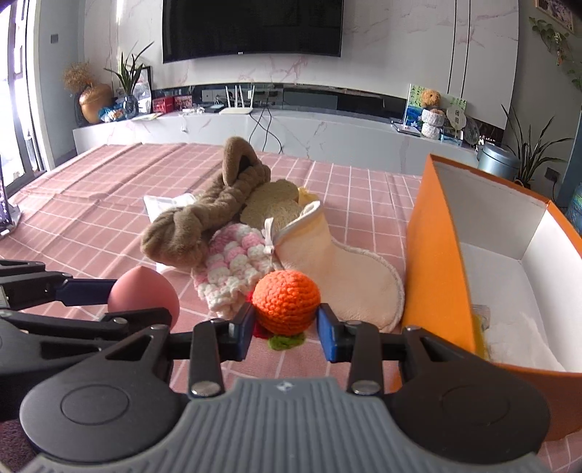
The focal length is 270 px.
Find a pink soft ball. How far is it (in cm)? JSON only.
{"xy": [142, 288], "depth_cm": 15.1}
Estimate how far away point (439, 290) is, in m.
0.156
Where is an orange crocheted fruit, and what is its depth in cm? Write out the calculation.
Position in the image: (286, 298)
Edge pixels: (274, 333), (296, 271)
Size in the image = sqrt((296 - 274)^2 + (333 - 271)^2) = 66 px
Actual size ≈ 3.4 cm
Distance = focal length * actual size / size in the image = 270 * 3.4 / 66 = 13.9 cm
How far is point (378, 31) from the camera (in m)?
1.173
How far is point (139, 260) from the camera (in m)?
0.295
